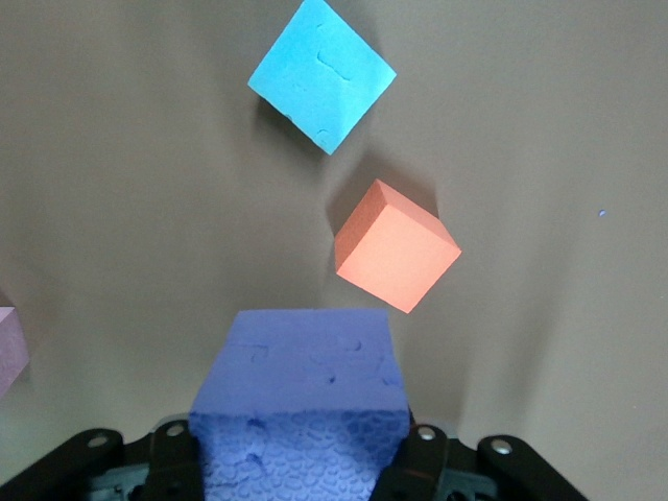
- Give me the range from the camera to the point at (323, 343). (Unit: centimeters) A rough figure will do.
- 14cm.
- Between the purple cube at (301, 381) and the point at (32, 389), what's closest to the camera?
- The purple cube at (301, 381).
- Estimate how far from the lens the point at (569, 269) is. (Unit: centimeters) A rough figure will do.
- 34cm.
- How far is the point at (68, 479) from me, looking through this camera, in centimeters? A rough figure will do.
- 9cm.
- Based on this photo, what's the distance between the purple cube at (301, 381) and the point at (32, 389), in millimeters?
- 410mm.
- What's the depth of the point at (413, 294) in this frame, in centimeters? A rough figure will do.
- 28cm.
